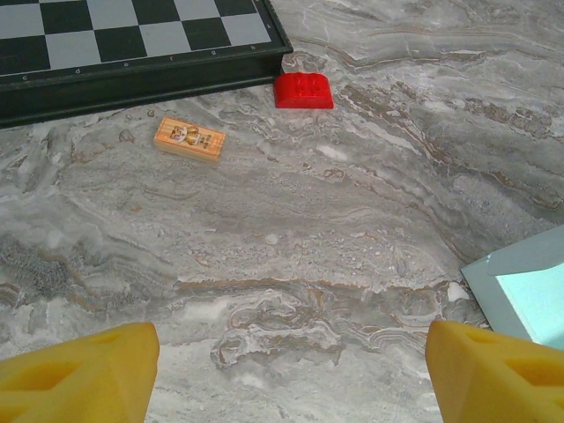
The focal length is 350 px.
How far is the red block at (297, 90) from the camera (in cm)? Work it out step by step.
Actual span ≈ 6.0 cm
Opposite edges: (274, 90), (330, 90)
Apparent span = 330 − 274 = 56 px
Distance from the camera = focal length × actual span / apparent span = 350 × 6.0 / 56 = 37.5 cm
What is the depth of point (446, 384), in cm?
8.3
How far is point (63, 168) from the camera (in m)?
0.302
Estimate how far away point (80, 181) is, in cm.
30.1
